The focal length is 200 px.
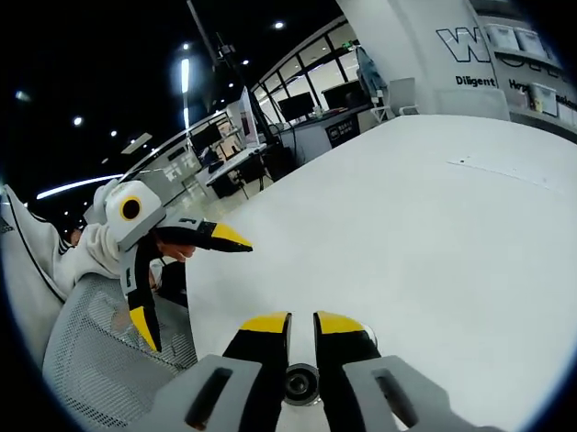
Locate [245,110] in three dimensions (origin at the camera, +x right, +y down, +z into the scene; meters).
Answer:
(-0.180, -0.437, 0.708)

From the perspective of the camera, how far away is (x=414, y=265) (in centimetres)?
17.9

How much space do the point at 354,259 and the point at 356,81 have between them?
3033mm

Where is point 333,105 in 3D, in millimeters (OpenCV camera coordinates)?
(717, -1848, 2792)

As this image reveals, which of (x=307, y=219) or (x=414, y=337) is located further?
(x=307, y=219)

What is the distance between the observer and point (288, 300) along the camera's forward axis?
222 millimetres

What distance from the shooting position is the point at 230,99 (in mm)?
4062

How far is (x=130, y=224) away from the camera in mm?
169

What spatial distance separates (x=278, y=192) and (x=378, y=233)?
13.77 inches

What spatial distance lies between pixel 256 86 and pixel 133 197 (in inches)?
204.14

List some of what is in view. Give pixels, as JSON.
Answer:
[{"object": "mesh chair", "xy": [96, 354]}]

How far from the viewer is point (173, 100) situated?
10.148 feet

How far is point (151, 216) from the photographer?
19.1 centimetres

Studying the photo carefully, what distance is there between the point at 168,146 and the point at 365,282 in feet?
17.445

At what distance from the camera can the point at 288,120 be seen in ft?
7.857

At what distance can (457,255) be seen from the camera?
155 mm

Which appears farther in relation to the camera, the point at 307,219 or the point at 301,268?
the point at 307,219

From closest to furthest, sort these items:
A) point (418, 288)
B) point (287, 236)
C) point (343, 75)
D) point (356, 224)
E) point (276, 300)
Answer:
1. point (418, 288)
2. point (276, 300)
3. point (356, 224)
4. point (287, 236)
5. point (343, 75)
